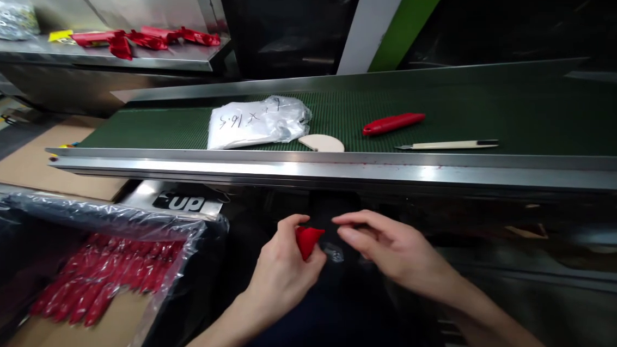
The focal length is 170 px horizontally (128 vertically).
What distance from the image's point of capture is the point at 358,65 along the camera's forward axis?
1.645ft

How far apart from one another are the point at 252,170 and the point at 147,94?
1.904 ft

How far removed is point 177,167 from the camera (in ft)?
1.07

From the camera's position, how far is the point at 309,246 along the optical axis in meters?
0.21

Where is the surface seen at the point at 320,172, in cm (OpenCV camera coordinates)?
(2.1, -0.2, 32.0)

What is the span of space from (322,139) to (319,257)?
0.26 m

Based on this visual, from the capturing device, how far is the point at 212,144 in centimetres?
34.7

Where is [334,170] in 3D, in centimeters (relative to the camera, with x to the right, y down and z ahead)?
(4.5, -0.7, 32.0)

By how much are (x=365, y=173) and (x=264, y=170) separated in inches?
7.11

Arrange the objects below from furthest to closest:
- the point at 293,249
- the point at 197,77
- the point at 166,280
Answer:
the point at 197,77
the point at 166,280
the point at 293,249

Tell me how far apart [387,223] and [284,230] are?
111 millimetres

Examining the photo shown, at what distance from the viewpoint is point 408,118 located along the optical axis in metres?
0.37

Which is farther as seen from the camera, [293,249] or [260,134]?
[260,134]

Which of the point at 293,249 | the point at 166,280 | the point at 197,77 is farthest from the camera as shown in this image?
the point at 197,77

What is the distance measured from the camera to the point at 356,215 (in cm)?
21.0

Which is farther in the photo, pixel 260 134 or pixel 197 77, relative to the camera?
pixel 197 77

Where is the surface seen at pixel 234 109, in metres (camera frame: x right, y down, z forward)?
(-0.177, -0.201, 0.396)

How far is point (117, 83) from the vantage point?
0.53 meters

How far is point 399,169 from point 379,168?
0.099 feet

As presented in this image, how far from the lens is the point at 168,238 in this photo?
31.8 centimetres

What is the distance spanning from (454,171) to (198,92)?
698mm

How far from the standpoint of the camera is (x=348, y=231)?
0.19 m
